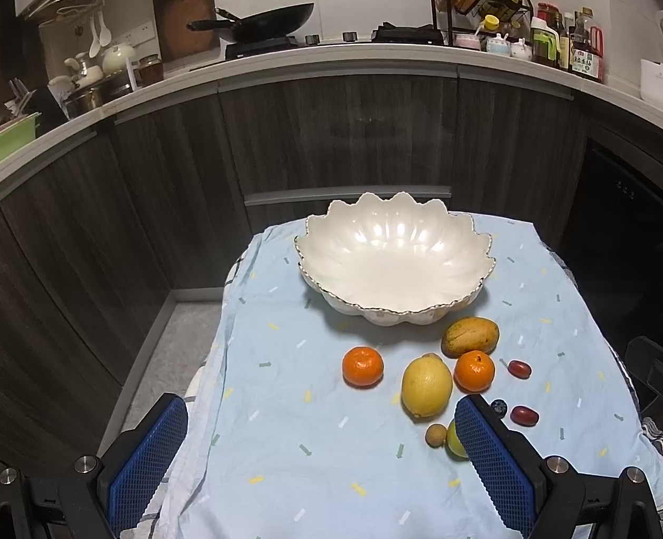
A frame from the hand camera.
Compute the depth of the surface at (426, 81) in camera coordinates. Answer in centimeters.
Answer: About 66.9 cm from the camera.
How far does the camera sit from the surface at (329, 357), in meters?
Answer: About 0.381 m.
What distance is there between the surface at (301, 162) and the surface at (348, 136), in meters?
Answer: Approximately 0.142 m.
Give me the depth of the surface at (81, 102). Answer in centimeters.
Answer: That's 93.0 cm.
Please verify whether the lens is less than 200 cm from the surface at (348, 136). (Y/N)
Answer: Y
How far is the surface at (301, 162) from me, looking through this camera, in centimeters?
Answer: The surface at (301, 162) sits about 82.7 cm away.
